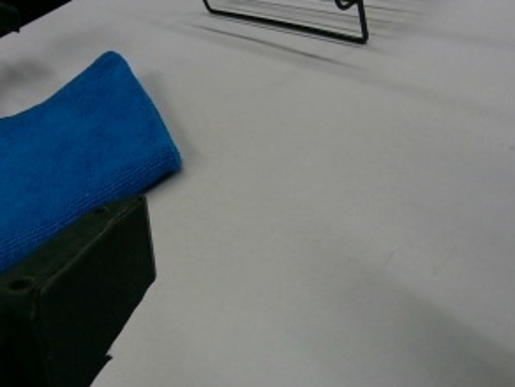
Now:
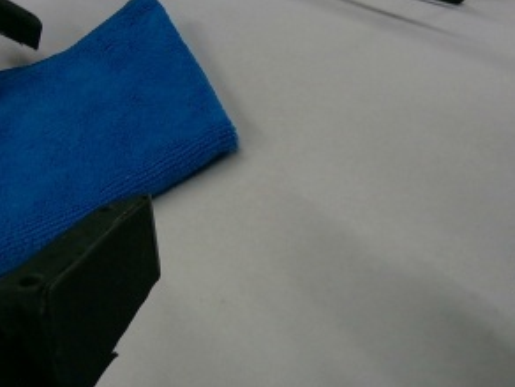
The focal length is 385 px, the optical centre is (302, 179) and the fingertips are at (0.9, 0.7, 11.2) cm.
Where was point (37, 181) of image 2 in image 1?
[15, 205]
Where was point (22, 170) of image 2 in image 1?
[2, 198]
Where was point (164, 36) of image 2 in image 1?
[126, 84]
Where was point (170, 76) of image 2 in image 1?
[128, 115]
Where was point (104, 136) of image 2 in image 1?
[72, 166]
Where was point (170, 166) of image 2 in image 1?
[122, 184]
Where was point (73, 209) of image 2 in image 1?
[42, 223]
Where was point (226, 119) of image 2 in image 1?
[171, 145]
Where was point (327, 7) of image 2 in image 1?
[260, 53]
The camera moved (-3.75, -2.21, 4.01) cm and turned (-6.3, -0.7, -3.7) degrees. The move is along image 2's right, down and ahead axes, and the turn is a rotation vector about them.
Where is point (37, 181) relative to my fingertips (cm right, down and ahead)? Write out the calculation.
In image 1: (15, 205)
Lens distortion: small
With the camera's turn undone = (15, 205) rotated by (6.3, 0.7, 3.7) degrees = (22, 144)
Disparity in y = 144 - 181 = -37 px
Pixels from centre = 144 - 179 = -35 px
Depth = (focal length * move down - pixels from centre * move ahead) / disparity = (385 * (-2.21) - (-35) * 4.01) / (-37) = (-850.85 - (-140.35)) / (-37) = -710.5 / (-37) = 19.2 cm
Right of the camera: about -13.4 cm
Down from the camera: about 0.1 cm
From the fingertips = (right, down, depth) - fingertips = (-13.4, 0.1, 19.2) - (0.9, 0.7, 11.2) = (-14.3, -0.6, 8.0) cm
Is that point where the fingertips would close? no
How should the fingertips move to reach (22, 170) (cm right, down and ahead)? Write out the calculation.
In image 1: (2, 198)
Lens distortion: small
With the camera's turn undone = (2, 198) rotated by (6.3, 0.7, 3.7) degrees = (9, 137)
Disparity in y = 137 - 170 = -33 px
Pixels from centre = 137 - 179 = -42 px
Depth = (focal length * move down - pixels from centre * move ahead) / disparity = (385 * (-2.21) - (-42) * 4.01) / (-33) = (-850.85 - (-168.42)) / (-33) = -682.43 / (-33) = 20.7 cm
Right of the camera: about -15.3 cm
Down from the camera: about -0.5 cm
From the fingertips = (right, down, depth) - fingertips = (-15.3, -0.5, 20.7) - (0.9, 0.7, 11.2) = (-16.2, -1.2, 9.5) cm
Is that point where the fingertips would close? no
